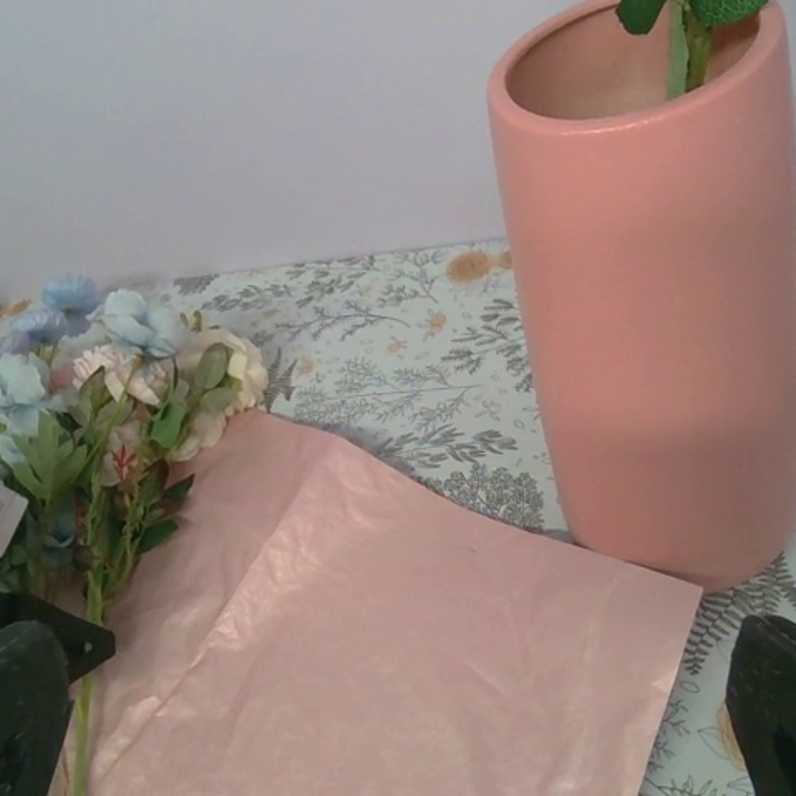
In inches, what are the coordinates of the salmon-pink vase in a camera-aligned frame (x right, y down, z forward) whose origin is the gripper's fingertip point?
[2.8, -3.9, 4.3]
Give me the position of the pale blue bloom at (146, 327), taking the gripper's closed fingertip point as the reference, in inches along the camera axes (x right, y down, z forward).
[-6.8, -3.5, 15.9]
